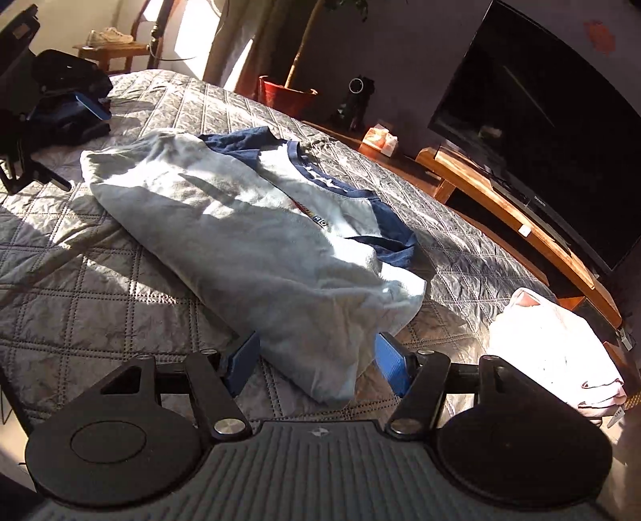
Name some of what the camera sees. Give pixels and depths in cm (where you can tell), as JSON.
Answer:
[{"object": "television", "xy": [561, 120]}, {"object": "tissue box", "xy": [381, 138], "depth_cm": 109.6}, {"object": "red plant pot", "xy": [284, 93], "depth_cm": 101.7}, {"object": "wooden TV bench", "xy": [517, 224], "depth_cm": 87.6}]

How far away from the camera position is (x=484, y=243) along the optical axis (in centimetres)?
51.9

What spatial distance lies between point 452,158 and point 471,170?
3.37 inches

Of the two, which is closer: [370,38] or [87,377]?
[87,377]

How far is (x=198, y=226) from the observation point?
25.6 cm

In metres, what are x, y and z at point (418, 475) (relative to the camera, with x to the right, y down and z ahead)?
(0.017, 0.037, 0.042)

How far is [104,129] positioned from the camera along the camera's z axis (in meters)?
0.34

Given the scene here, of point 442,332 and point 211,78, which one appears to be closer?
point 442,332

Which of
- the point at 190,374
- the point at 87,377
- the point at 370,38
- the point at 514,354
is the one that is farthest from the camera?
the point at 370,38

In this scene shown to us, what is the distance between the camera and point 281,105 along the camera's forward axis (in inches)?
41.70

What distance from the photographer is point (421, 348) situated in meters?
0.28

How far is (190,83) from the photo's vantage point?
0.62m

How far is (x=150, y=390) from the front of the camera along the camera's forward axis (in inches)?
2.55

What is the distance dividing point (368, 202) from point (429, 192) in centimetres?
68.9

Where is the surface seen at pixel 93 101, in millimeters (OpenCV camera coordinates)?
(-248, -182, 217)

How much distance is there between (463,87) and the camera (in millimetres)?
856

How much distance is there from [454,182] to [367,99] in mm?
535

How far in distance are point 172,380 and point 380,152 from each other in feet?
3.91
